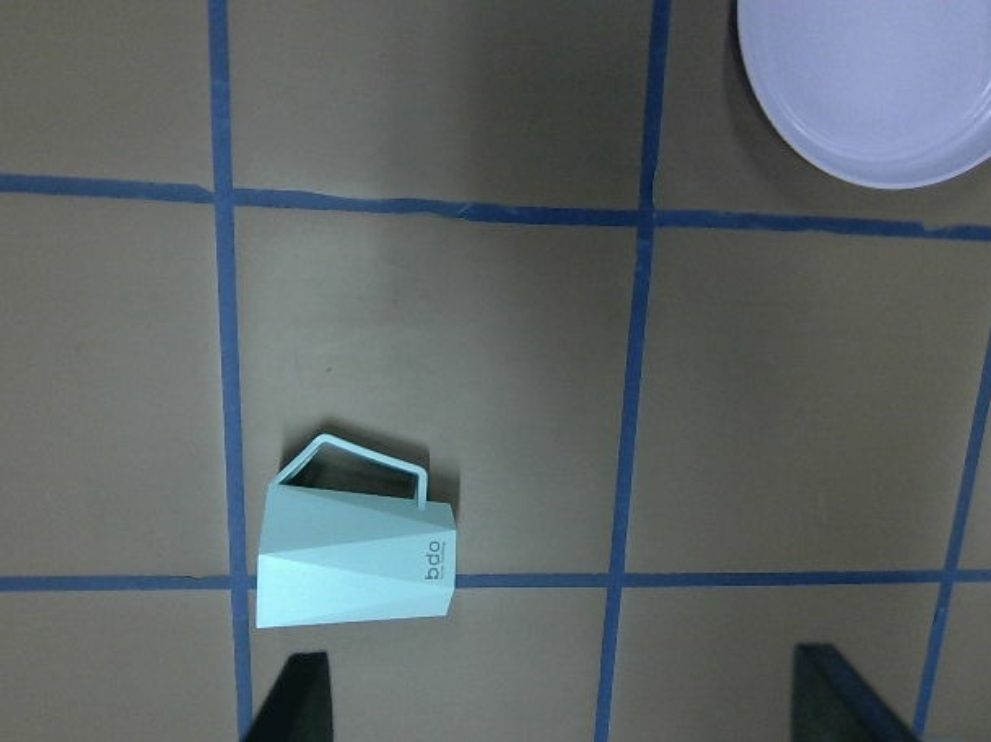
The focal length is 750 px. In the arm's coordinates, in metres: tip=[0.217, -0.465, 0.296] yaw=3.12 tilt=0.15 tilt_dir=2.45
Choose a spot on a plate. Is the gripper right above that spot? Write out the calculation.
Plate: pixel (890, 93)
Where the gripper would land: (462, 385)
Error right in the image ≈ 0.256 m
Error up in the image ≈ 0.167 m
Image right, in the arm's axes = (cos(yaw), sin(yaw)) = (cos(3.12), sin(3.12)) = (-1.000, 0.022)
Image up, in the arm's axes = (-sin(yaw), cos(yaw)) = (-0.022, -1.000)
Move = error right · image right + error up · image up = 0.256 · (-1.000, 0.022) + 0.167 · (-0.022, -1.000) = (-0.260, -0.161) m
Target = tip + move = (0.217, -0.465) + (-0.260, -0.161) = (-0.043, -0.626) m
Length of the move = √((-0.260)² + (-0.161)²) = 0.306 m
Lined up (within 0.02 m)? 0.306 ≥ 0.02, so no
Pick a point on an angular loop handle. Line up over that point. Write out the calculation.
Angular loop handle: pixel (323, 440)
Where the gripper would land: (462, 385)
Error right in the image ≈ -0.083 m
Error up in the image ≈ -0.026 m
Image right, in the arm's axes = (cos(yaw), sin(yaw)) = (cos(3.12), sin(3.12)) = (-1.000, 0.022)
Image up, in the arm's axes = (-sin(yaw), cos(yaw)) = (-0.022, -1.000)
Move = error right · image right + error up · image up = -0.083 · (-1.000, 0.022) + (-0.026) · (-0.022, -1.000) = (0.084, 0.024) m
Target = tip + move = (0.217, -0.465) + (0.084, 0.024) = (0.301, -0.441) m
Length of the move = √(0.084² + 0.024²) = 0.087 m
Lined up to begin with (within 0.02 m)? 0.087 ≥ 0.02, so no
